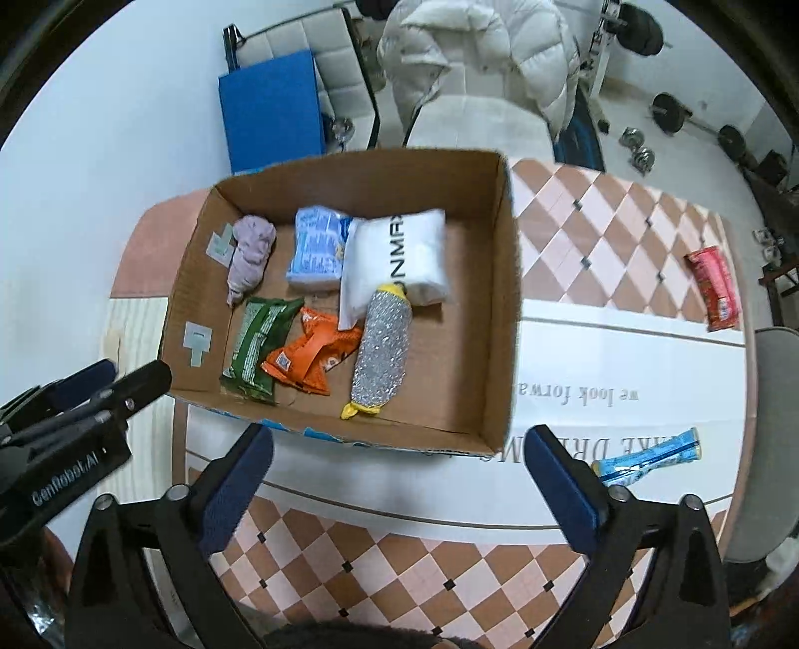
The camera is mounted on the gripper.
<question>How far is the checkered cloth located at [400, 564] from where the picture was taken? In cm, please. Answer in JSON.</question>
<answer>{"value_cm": 26}</answer>
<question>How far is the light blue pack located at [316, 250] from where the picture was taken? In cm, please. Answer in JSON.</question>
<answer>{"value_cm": 30}</answer>
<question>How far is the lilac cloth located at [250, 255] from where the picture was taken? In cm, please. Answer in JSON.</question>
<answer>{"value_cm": 32}</answer>
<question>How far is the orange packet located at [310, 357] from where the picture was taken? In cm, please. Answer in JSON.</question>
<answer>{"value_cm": 28}</answer>
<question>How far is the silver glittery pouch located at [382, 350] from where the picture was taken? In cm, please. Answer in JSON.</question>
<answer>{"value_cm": 26}</answer>
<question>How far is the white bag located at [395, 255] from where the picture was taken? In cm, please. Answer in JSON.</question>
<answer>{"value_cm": 26}</answer>
